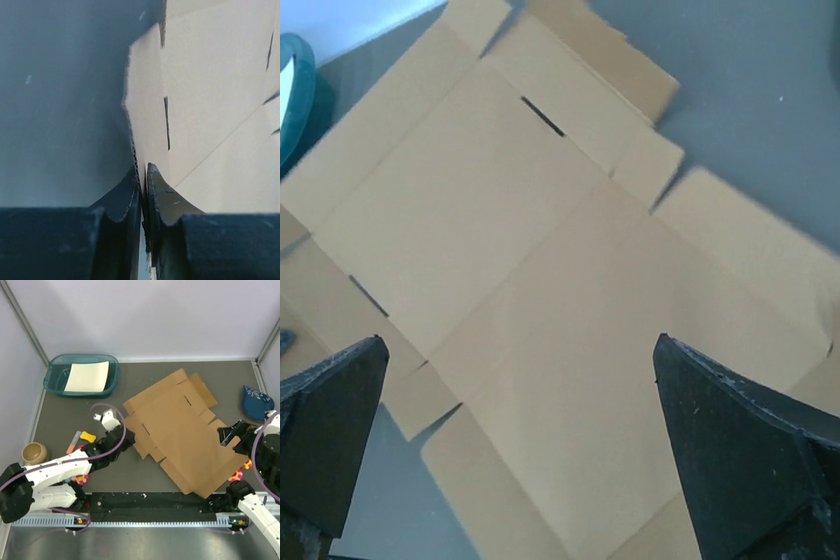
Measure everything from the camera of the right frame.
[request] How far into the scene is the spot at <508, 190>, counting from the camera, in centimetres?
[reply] approx. 46.1cm
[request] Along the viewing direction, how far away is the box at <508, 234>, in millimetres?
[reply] approx. 459mm
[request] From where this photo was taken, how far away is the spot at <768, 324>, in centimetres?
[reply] approx. 35.7cm
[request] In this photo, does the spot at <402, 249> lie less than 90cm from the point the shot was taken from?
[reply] yes
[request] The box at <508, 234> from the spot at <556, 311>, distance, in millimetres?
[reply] approx. 94mm
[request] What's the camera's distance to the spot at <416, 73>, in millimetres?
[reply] approx. 460mm
